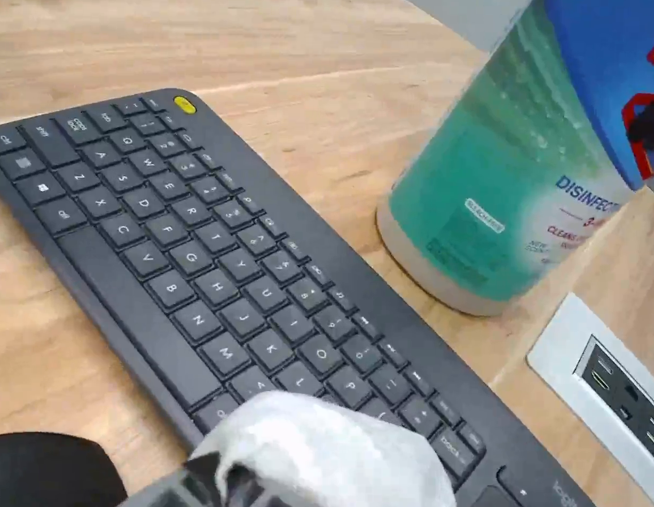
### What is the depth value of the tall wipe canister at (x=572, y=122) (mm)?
245 mm

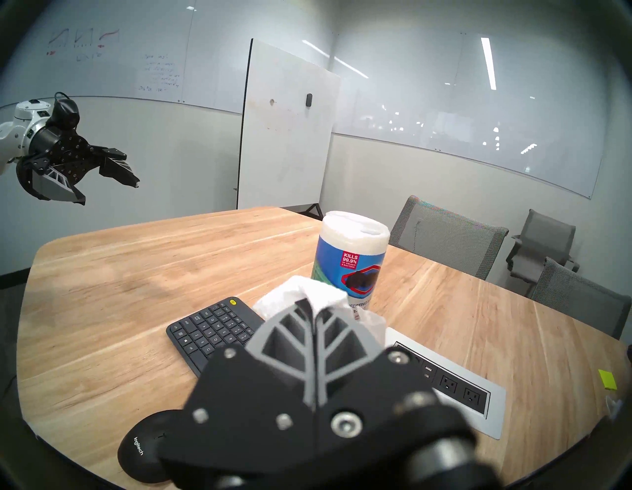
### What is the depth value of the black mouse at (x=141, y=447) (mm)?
176 mm

